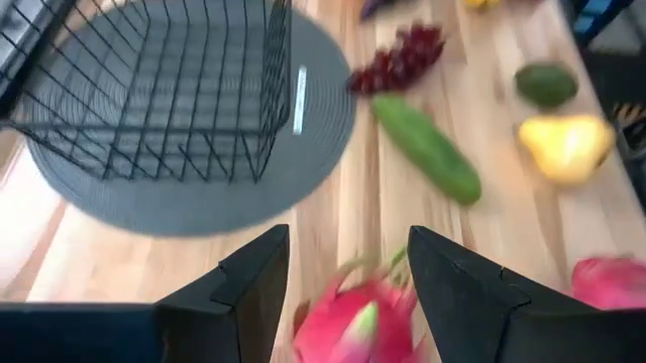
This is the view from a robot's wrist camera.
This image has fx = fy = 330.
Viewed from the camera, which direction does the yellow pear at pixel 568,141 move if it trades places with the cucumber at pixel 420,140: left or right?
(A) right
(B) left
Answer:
B
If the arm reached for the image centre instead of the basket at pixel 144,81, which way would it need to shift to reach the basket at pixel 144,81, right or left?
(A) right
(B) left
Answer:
B
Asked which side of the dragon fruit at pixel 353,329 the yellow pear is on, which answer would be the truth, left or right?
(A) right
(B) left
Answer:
A
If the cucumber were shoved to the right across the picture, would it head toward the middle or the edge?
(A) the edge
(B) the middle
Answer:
A
